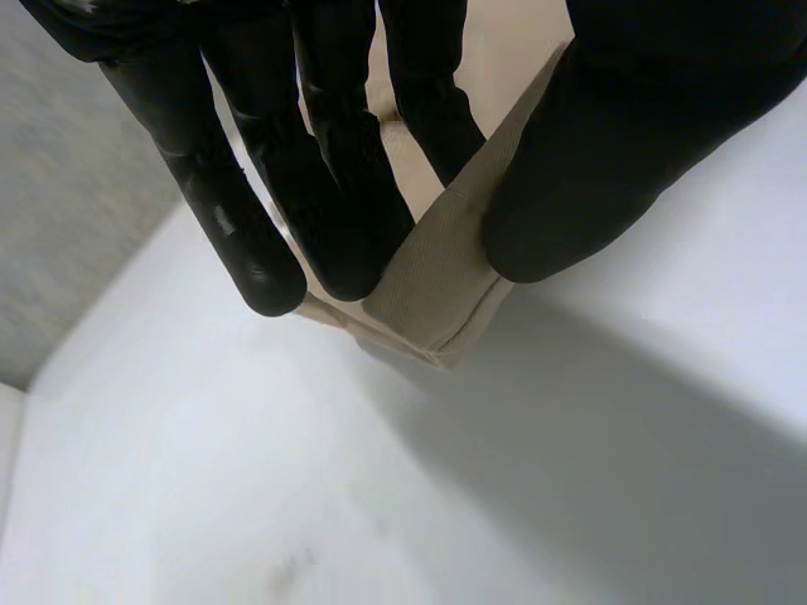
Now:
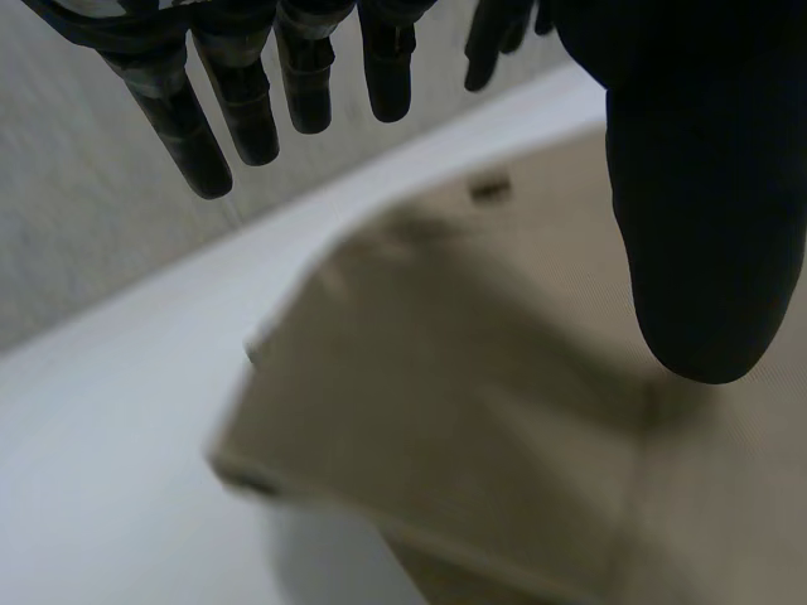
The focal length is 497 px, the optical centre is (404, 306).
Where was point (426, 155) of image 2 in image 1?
out of view
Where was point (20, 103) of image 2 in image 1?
out of view
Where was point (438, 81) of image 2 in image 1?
out of view
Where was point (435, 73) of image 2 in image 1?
out of view
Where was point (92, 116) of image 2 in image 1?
out of view
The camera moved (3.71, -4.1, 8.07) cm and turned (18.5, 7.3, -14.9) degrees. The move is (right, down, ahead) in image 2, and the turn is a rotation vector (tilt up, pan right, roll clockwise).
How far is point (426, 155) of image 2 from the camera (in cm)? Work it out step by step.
Same point in image 1: out of view, so can't triangulate
Depth ≈ 69.2 cm
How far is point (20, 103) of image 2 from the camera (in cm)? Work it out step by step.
Same point in image 1: out of view, so can't triangulate
Depth ≈ 50.1 cm
